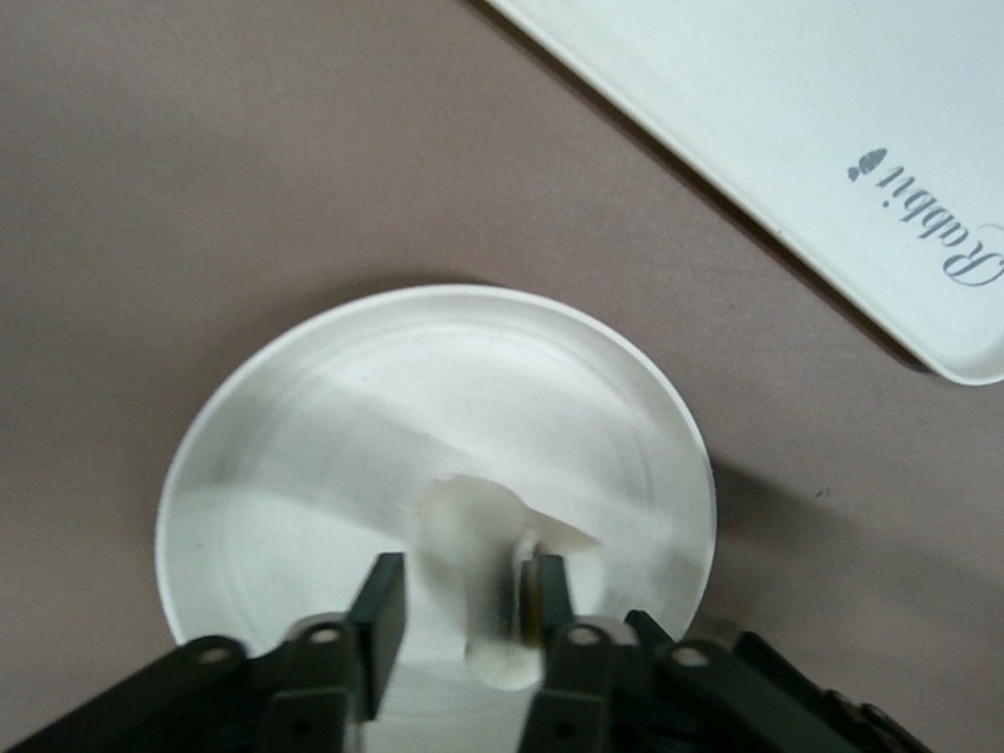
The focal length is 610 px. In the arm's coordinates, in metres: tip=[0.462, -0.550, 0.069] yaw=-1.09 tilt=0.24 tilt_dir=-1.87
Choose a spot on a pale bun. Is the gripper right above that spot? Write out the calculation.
Pale bun: at (471, 565)
Going straight down, the gripper lands at: (468, 613)
Offset right in the picture ≈ 0.000 m
Offset up in the picture ≈ 0.019 m
Picture right, in the arm's axes = (cos(yaw), sin(yaw)) = (cos(-1.09), sin(-1.09)) = (0.462, -0.887)
Picture up, in the arm's axes = (-sin(yaw), cos(yaw)) = (0.887, 0.462)
Move = offset right * picture right + offset up * picture up = 0.000 * (0.462, -0.887) + 0.019 * (0.887, 0.462) = (0.017, 0.009) m
Goal = tip + move = (0.462, -0.550) + (0.017, 0.009) = (0.479, -0.541) m
Length of the move = sqrt(0.017^2 + 0.009^2) = 0.019 m
Lined up (within 0.02 m)? 0.019 < 0.02, so yes
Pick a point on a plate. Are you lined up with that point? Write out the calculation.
Plate: at (363, 407)
Going straight down, the gripper lands at: (468, 613)
Offset right in the picture ≈ -0.028 m
Offset up in the picture ≈ 0.041 m
Picture right, in the arm's axes = (cos(yaw), sin(yaw)) = (cos(-1.09), sin(-1.09)) = (0.462, -0.887)
Picture up, in the arm's axes = (-sin(yaw), cos(yaw)) = (0.887, 0.462)
Move = offset right * picture right + offset up * picture up = -0.028 * (0.462, -0.887) + 0.041 * (0.887, 0.462) = (0.023, 0.044) m
Goal = tip + move = (0.462, -0.550) + (0.023, 0.044) = (0.485, -0.506) m
Length of the move = sqrt(0.023^2 + 0.044^2) = 0.050 m
Lined up (within 0.02 m)? 0.050 >= 0.02, so no
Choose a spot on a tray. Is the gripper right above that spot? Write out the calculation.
Tray: at (785, 112)
Going straight down, the gripper lands at: (468, 613)
Offset right in the picture ≈ 0.120 m
Offset up in the picture ≈ 0.138 m
Picture right, in the arm's axes = (cos(yaw), sin(yaw)) = (cos(-1.09), sin(-1.09)) = (0.462, -0.887)
Picture up, in the arm's axes = (-sin(yaw), cos(yaw)) = (0.887, 0.462)
Move = offset right * picture right + offset up * picture up = 0.120 * (0.462, -0.887) + 0.138 * (0.887, 0.462) = (0.178, -0.043) m
Goal = tip + move = (0.462, -0.550) + (0.178, -0.043) = (0.640, -0.593) m
Length of the move = sqrt(0.178^2 + (-0.043)^2) = 0.183 m
Lined up (within 0.02 m)? 0.183 >= 0.02, so no
